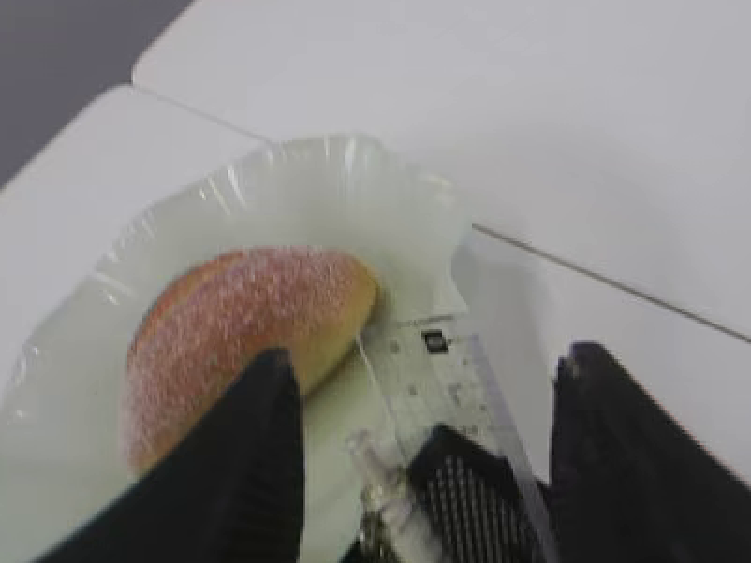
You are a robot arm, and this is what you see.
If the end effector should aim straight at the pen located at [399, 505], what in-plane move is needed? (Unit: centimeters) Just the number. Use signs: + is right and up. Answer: -0.4, -6.8
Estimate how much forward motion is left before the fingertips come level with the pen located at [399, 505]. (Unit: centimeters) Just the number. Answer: 4.7
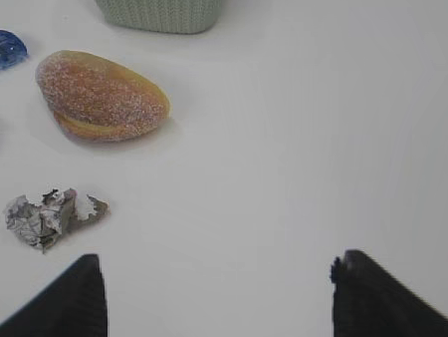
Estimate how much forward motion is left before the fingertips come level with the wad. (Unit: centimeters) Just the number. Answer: 21.5
